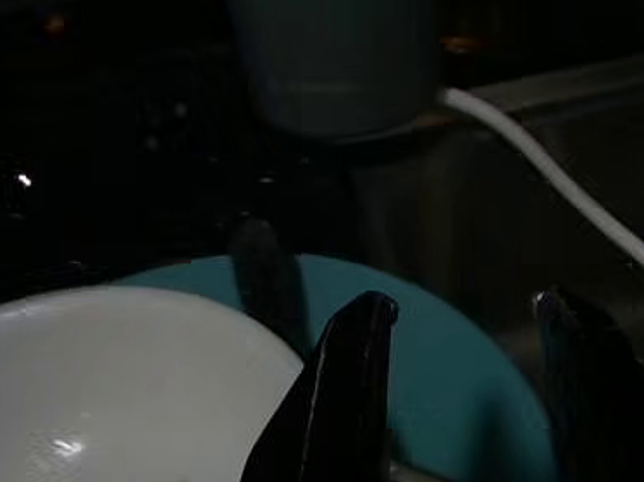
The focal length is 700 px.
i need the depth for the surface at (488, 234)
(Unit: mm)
Depth: 404 millimeters.
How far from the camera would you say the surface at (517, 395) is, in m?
The depth is 0.20 meters.
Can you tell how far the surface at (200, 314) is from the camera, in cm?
I'd say 19 centimeters.
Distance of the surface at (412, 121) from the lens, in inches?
The camera is 15 inches from the surface at (412, 121).
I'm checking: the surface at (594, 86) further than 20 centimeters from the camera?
yes
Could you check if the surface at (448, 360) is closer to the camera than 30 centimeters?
yes
